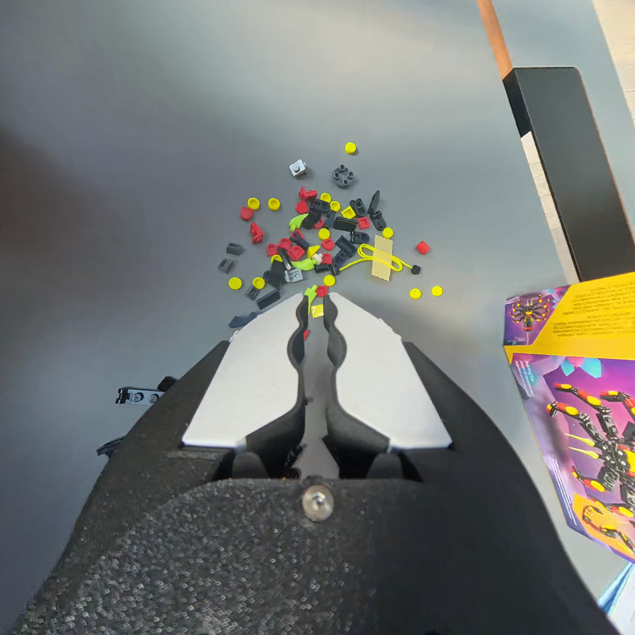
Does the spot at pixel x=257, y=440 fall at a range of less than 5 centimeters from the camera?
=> no
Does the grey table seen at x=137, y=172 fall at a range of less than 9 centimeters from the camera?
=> no
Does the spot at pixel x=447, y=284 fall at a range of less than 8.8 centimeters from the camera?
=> no
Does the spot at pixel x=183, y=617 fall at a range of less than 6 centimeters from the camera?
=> yes
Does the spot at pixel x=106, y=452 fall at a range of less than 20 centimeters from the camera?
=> yes
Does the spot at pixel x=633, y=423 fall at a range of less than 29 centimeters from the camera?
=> yes
